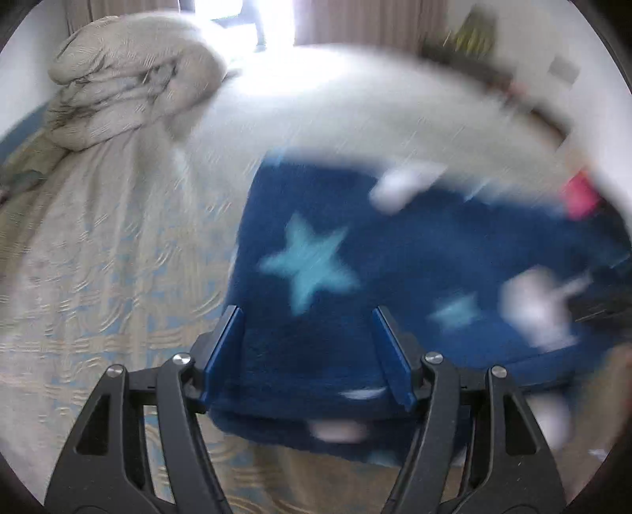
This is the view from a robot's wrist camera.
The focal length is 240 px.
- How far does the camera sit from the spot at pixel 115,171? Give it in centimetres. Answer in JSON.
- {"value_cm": 34.7}
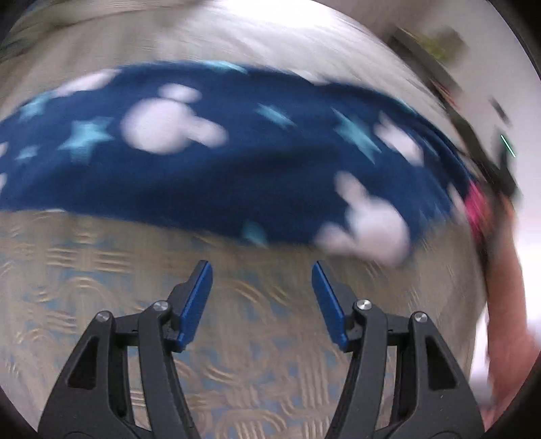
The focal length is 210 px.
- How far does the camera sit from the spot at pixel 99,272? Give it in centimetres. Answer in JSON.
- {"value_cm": 13.5}
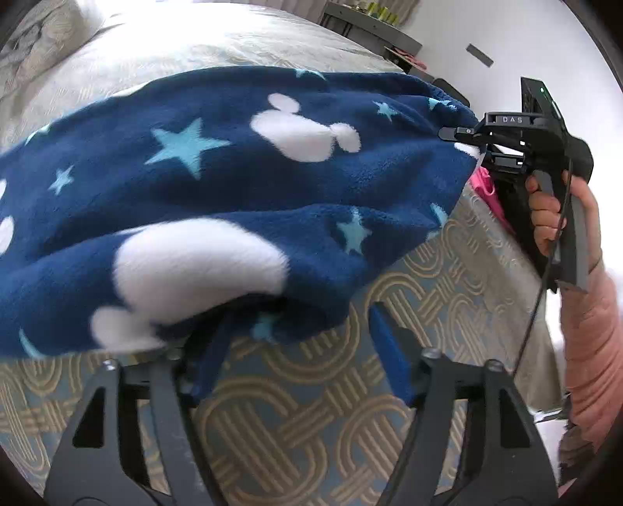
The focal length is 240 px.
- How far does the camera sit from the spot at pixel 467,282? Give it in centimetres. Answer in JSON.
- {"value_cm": 21.2}
